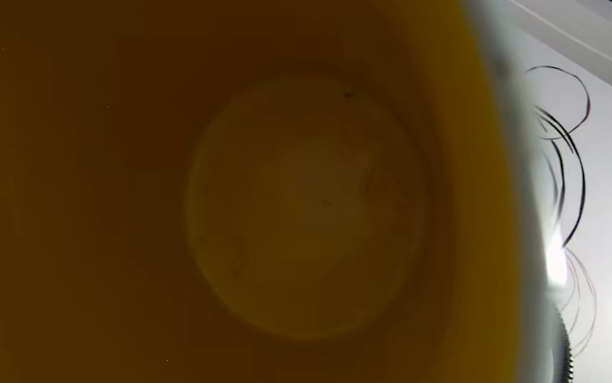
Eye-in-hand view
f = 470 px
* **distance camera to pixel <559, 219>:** 0.701 meters
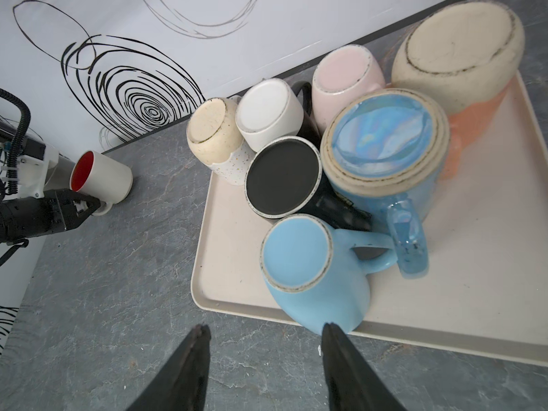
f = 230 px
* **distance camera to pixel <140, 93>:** 0.502 meters
